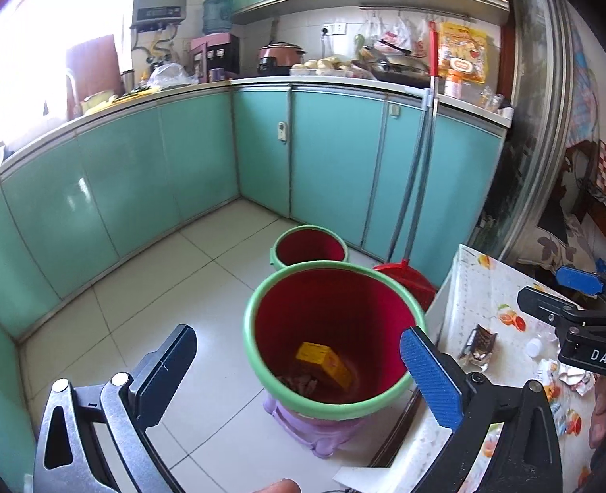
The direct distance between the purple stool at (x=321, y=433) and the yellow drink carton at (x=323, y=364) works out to 7.3 inches.
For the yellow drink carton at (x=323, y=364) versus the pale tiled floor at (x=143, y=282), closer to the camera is the yellow drink carton.
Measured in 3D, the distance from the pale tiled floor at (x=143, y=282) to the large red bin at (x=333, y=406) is 41.9 inches.
